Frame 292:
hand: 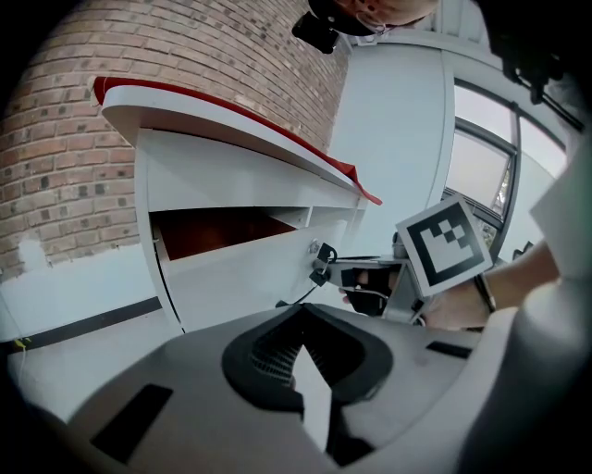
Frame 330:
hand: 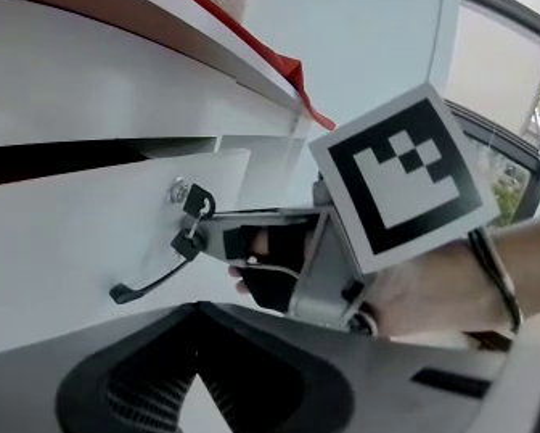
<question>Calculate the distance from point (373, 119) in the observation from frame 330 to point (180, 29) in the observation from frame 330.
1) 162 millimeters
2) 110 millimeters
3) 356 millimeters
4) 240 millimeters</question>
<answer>2)</answer>
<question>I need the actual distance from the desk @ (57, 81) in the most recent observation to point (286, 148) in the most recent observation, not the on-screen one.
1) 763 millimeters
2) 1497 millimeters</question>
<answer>1)</answer>
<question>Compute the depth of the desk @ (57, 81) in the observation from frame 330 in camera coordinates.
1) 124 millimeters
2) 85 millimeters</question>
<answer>2)</answer>
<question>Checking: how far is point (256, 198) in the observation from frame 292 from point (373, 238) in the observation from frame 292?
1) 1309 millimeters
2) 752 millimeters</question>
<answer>1)</answer>
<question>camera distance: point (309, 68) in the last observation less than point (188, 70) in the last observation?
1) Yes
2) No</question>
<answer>2)</answer>
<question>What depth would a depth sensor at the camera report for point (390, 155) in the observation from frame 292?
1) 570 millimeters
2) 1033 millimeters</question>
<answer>2)</answer>
